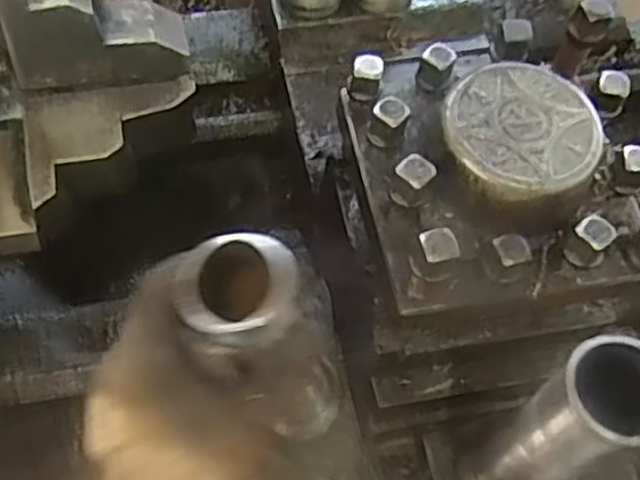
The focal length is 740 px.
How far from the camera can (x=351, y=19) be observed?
63.1cm

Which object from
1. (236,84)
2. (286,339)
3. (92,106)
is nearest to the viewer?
(286,339)

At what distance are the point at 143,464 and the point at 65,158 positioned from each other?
0.642ft

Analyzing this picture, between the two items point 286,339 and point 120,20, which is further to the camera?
point 120,20

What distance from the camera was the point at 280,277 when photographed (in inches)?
13.86

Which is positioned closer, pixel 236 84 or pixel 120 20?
pixel 120 20

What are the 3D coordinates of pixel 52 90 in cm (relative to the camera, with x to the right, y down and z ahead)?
(-16.4, -9.1, 44.8)

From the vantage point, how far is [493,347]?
477 millimetres

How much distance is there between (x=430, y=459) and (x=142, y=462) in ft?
0.735

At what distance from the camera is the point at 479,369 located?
0.477 m

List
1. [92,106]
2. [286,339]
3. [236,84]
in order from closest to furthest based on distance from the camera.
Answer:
[286,339] < [92,106] < [236,84]

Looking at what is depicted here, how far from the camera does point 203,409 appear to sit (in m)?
0.351

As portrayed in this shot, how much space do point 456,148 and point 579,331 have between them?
0.162 metres

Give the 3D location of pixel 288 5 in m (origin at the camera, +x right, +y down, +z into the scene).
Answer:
(-0.028, -0.196, 0.625)

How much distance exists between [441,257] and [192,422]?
0.142 meters

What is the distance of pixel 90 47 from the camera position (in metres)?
0.443

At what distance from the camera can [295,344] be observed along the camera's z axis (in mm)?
371

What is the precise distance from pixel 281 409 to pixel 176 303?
0.075 m

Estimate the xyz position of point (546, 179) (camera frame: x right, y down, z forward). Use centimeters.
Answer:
(11.1, -2.9, 37.4)

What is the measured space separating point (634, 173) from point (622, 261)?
0.048 meters

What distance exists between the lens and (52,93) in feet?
1.473

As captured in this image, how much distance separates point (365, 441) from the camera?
1.700 ft
